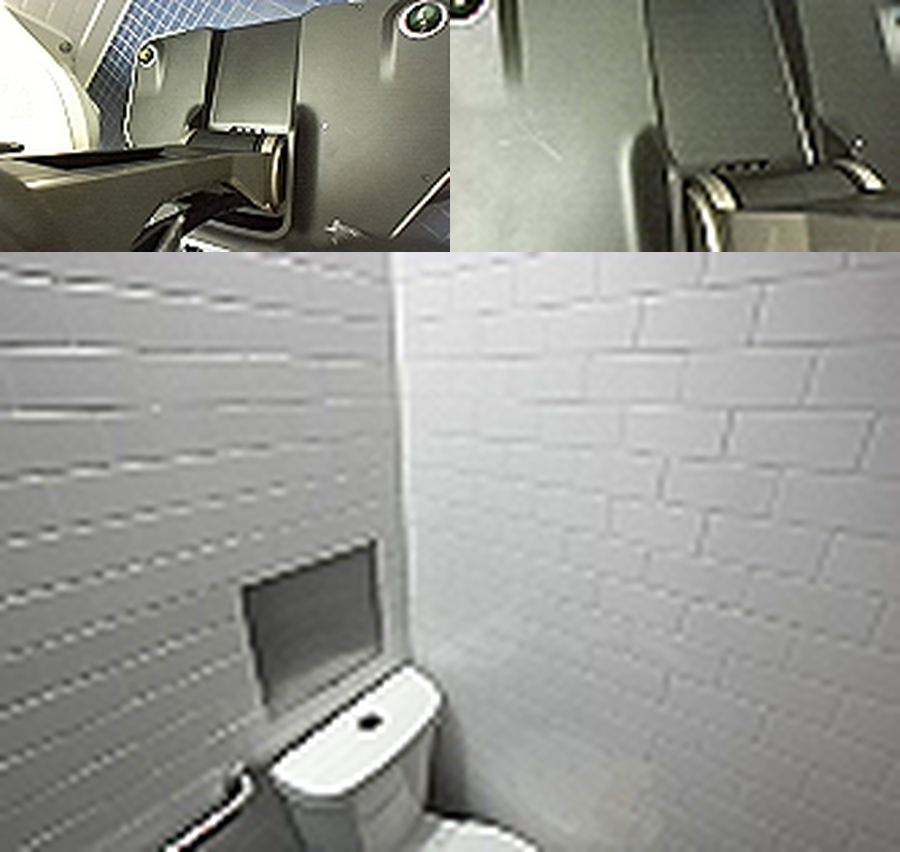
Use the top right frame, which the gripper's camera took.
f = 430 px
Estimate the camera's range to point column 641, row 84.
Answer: Measured from the camera, point column 641, row 84 is 0.436 m away.
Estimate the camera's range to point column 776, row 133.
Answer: Measured from the camera, point column 776, row 133 is 0.499 m away.
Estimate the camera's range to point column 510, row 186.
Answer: Measured from the camera, point column 510, row 186 is 0.380 m away.
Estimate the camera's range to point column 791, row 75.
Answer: Measured from the camera, point column 791, row 75 is 0.529 m away.
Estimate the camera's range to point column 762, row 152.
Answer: Measured from the camera, point column 762, row 152 is 0.485 m away.
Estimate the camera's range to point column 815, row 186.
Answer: Measured from the camera, point column 815, row 186 is 0.363 m away.
